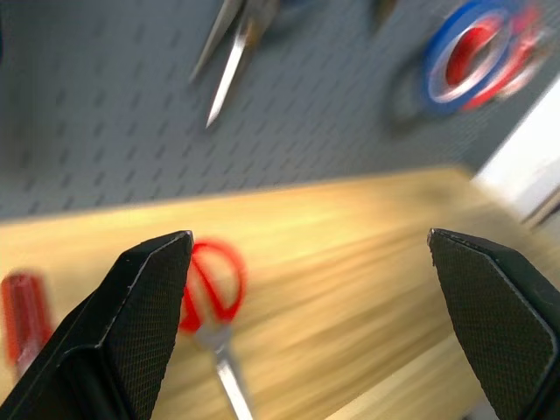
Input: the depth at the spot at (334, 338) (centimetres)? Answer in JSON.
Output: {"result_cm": 30.2}
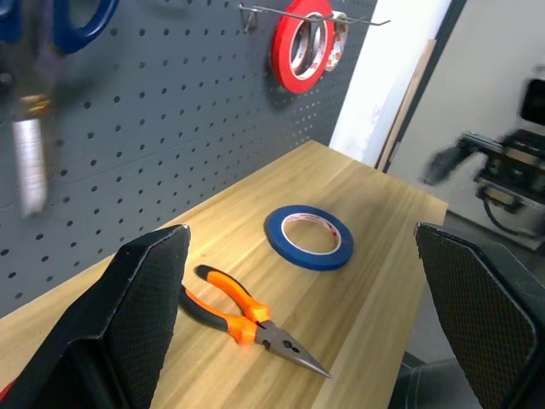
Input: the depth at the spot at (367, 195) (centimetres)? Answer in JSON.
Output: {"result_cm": 57.1}
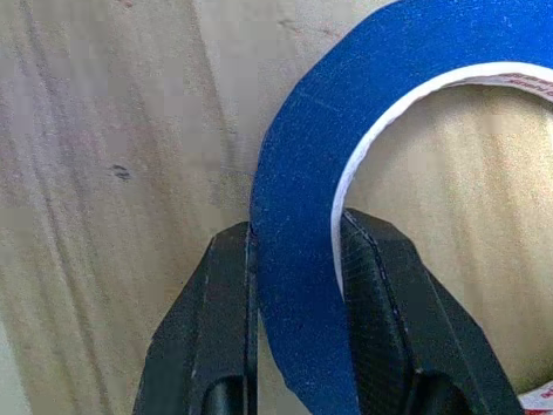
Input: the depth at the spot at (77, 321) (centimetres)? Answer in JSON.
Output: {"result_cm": 10.8}
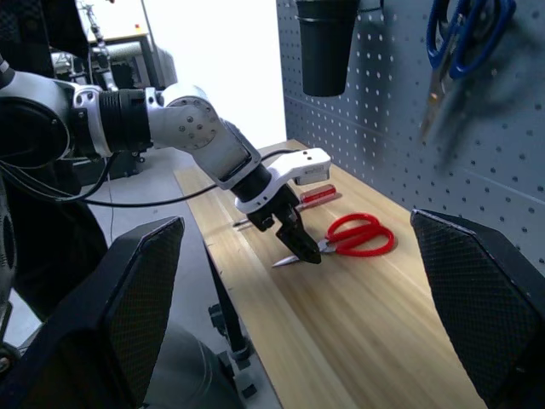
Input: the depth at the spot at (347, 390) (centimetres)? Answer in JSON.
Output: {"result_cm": 29.5}
